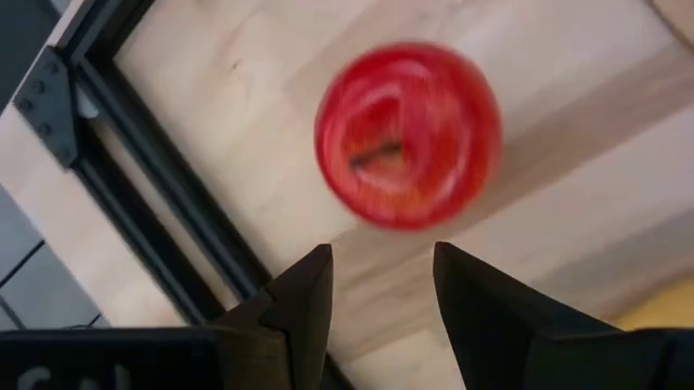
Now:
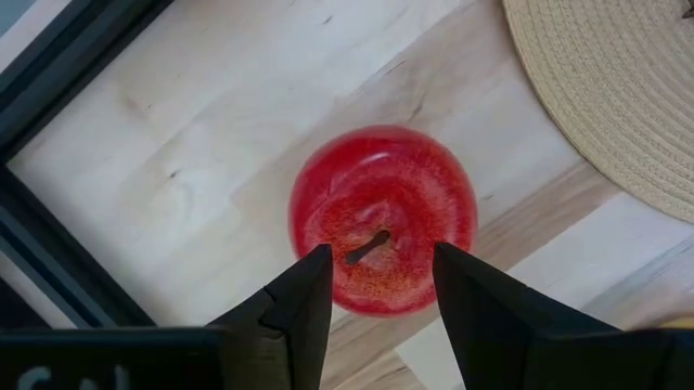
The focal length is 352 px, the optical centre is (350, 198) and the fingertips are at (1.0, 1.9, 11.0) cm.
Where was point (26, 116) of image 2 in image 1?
[123, 11]
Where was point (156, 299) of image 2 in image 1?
[223, 185]
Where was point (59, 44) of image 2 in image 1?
out of view
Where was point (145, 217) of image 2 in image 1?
[214, 105]
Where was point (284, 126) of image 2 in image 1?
[332, 16]
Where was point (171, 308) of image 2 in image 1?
[235, 195]
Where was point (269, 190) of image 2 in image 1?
[317, 79]
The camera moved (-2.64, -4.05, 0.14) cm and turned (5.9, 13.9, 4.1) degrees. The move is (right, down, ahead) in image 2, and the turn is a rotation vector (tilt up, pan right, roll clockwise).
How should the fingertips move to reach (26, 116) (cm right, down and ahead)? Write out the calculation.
Match in image 1: (123, 11)
Lens distortion: small
Corrected for the turn = (123, 11) rotated by (-5.9, -13.9, -4.1) degrees = (-21, 42)
Shift in y = 42 - 116 = -74 px
Pixels from centre = 42 - 198 = -156 px
Depth = (focal length * move down - pixels from centre * move ahead) / shift = (352 * (-4.05) - (-156) * 0.14) / (-74) = (-1425.6 - (-21.84)) / (-74) = -1403.76 / (-74) = 19.0 cm
Right of the camera: about -17.7 cm
Down from the camera: about -4.5 cm
Offset = (right, down, depth) - fingertips = (-17.7, -4.5, 19.0) - (1.0, 1.9, 11.0) = (-18.7, -6.4, 8.0) cm
Between the fingers? no
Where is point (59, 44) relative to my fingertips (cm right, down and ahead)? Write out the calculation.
Match in image 1: out of view, so can't triangulate
Depth: about 17.8 cm
Right of the camera: about -14.9 cm
Down from the camera: about -7.9 cm
Offset = (right, down, depth) - fingertips = (-14.9, -7.9, 17.8) - (1.0, 1.9, 11.0) = (-15.9, -9.8, 6.8) cm
Between the fingers? no
